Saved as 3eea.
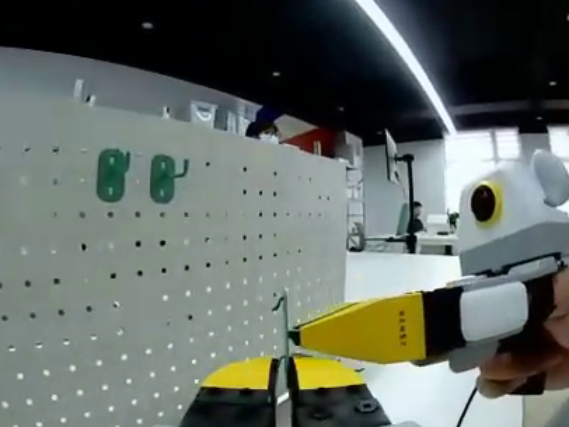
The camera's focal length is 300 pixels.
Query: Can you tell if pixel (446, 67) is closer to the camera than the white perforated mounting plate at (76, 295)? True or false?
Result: false
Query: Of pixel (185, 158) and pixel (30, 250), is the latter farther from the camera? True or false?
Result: false
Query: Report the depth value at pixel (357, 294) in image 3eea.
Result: 98.6 centimeters
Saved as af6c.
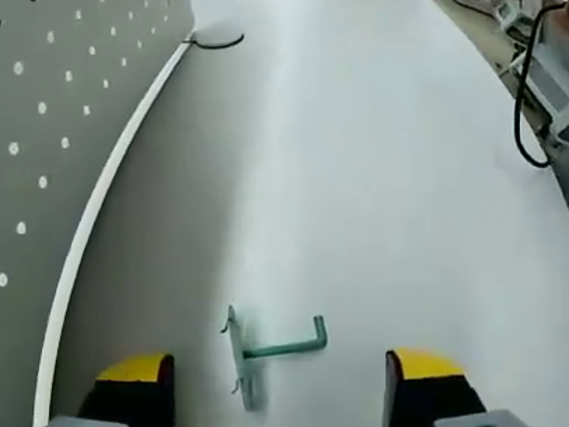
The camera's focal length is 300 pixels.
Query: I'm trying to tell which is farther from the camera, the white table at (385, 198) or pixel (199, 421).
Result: the white table at (385, 198)
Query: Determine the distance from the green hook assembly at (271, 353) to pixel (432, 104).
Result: 22.3 centimeters
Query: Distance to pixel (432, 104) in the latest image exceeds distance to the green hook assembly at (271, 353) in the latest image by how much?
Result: 10.1 centimeters
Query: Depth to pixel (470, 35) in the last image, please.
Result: 195.5 centimeters
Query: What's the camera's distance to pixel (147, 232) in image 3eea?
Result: 24.4 centimeters
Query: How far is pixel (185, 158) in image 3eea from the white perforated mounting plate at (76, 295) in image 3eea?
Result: 16.3 centimeters
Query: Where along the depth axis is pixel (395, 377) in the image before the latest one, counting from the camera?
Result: 43.4 centimeters
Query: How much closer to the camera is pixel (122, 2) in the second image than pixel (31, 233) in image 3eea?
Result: 2.4 centimeters
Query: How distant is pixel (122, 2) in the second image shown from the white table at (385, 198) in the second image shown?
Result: 21.4 centimeters
